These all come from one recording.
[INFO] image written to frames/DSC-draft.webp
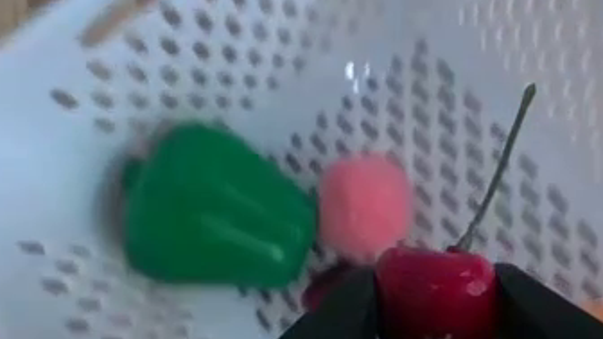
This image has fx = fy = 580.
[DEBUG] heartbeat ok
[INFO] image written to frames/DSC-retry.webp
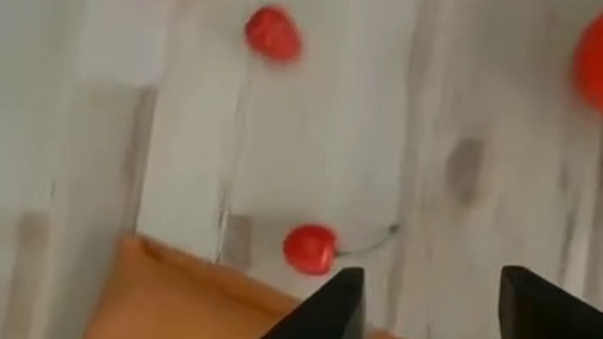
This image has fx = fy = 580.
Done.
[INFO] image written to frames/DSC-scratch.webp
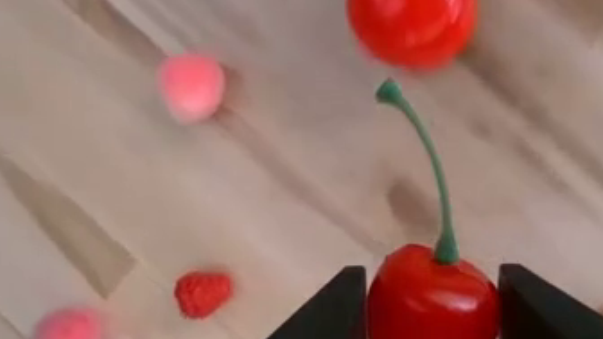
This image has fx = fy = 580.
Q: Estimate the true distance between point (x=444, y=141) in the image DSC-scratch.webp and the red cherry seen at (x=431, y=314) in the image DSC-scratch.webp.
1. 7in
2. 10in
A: 1
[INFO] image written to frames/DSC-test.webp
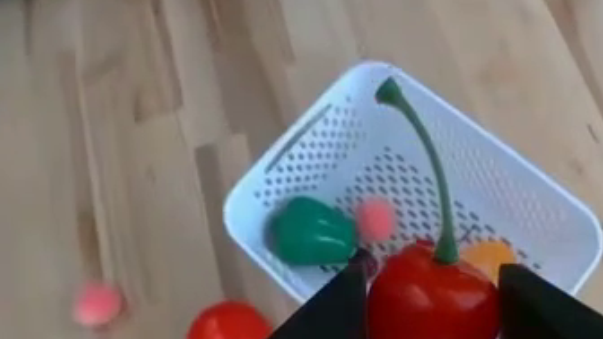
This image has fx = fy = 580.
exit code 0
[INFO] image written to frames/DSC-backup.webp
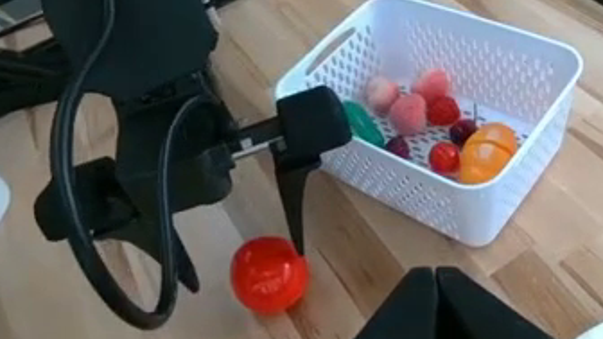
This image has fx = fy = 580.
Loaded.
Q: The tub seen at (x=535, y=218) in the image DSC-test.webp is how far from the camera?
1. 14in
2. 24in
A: 1
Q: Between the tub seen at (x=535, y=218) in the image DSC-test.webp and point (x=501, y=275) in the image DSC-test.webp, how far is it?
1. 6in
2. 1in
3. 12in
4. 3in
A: 3
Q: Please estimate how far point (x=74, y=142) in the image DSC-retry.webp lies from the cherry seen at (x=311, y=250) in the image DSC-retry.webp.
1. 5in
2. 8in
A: 1
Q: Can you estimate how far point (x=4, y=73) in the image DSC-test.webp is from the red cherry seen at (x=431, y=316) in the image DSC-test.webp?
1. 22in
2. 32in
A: 1
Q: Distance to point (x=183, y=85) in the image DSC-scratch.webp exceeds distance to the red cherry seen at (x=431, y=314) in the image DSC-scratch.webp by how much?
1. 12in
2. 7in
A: 2
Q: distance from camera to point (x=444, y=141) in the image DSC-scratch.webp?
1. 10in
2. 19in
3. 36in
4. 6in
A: 1
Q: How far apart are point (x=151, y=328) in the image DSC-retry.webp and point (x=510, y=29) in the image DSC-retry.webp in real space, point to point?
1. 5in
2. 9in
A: 2
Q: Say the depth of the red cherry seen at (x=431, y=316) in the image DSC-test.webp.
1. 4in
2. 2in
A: 1
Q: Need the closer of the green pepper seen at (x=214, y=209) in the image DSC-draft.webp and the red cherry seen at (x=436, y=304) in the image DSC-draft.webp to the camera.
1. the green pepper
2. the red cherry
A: 2
